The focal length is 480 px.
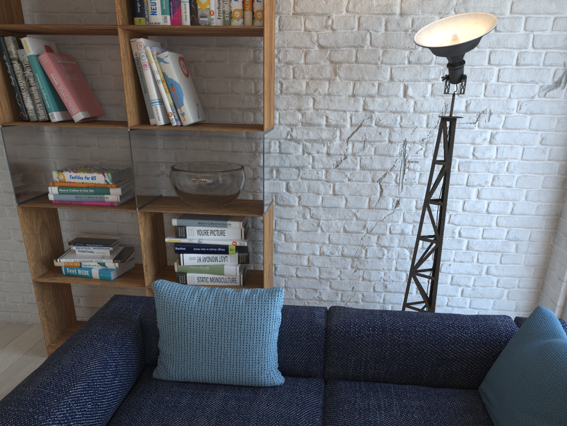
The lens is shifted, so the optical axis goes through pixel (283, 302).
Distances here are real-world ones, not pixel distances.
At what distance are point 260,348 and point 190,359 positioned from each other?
28 centimetres

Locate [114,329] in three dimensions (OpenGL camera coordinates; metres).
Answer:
(-0.67, -0.10, -1.91)

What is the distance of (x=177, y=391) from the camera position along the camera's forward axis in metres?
1.90

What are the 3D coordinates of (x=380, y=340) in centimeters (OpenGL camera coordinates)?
(40, -15, -197)

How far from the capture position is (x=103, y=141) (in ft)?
9.09

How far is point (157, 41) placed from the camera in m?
2.41

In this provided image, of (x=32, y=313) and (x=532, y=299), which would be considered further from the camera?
(x=32, y=313)

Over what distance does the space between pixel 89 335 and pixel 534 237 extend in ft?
7.84

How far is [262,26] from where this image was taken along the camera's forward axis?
2086 mm

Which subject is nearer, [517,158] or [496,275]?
[517,158]

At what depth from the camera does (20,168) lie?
255cm

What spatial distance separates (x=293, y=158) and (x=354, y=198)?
1.34 ft

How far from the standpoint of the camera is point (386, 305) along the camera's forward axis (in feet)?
9.83

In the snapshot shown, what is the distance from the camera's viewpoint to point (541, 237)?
8.95 ft

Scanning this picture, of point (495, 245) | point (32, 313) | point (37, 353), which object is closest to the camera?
point (495, 245)

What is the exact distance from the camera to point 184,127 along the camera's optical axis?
2313 mm

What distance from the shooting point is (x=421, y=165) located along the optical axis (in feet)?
8.66

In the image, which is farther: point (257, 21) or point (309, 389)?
point (257, 21)

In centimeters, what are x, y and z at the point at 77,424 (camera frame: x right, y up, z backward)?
(-65, -38, -153)

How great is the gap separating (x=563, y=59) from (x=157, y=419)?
99.2 inches

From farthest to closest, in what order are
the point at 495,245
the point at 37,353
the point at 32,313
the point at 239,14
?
the point at 32,313
the point at 37,353
the point at 495,245
the point at 239,14

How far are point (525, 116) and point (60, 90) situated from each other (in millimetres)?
2350

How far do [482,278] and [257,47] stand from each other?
180 cm
